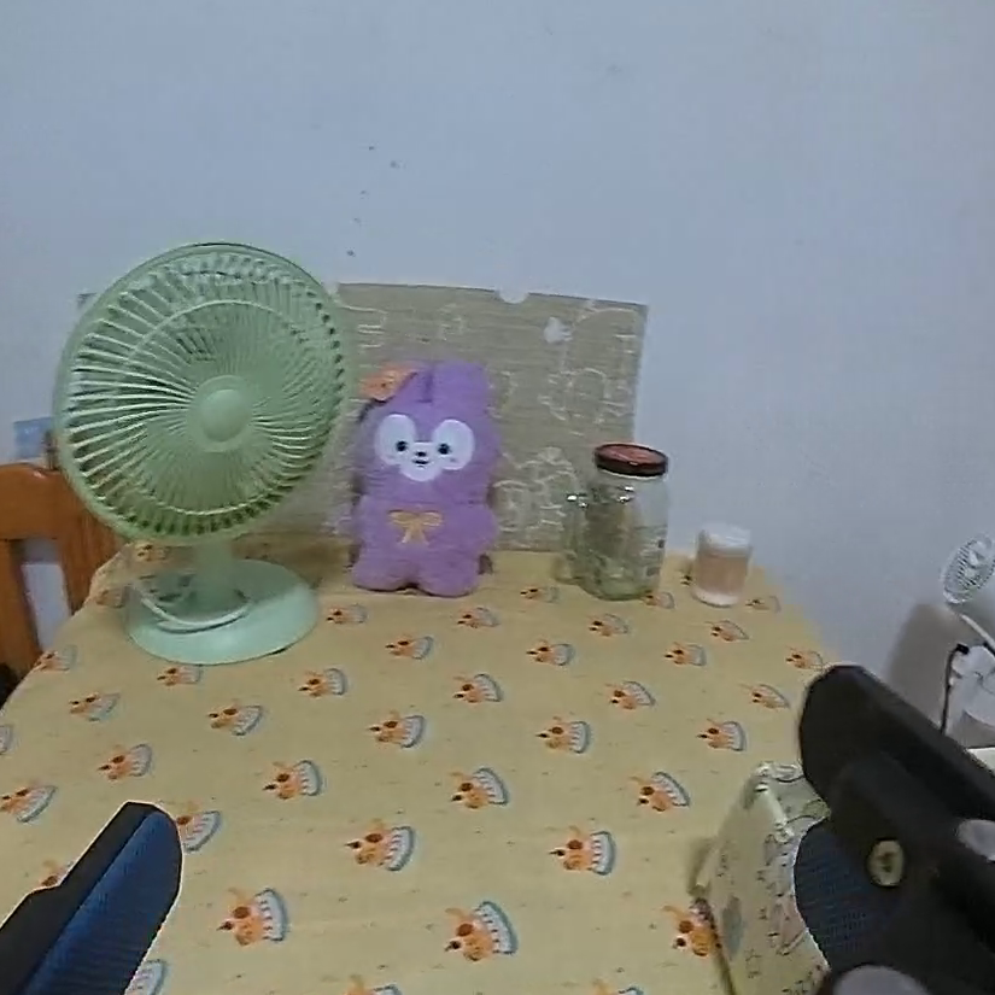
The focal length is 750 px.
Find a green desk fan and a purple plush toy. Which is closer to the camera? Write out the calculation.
Green desk fan: at (204, 378), depth ≈ 44.3 cm
Purple plush toy: at (425, 449), depth ≈ 67.5 cm
Compare the depths: 44.3 < 67.5
Closer to the camera: green desk fan
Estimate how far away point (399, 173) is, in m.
0.634
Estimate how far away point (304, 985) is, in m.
0.315
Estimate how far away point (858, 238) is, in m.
0.682
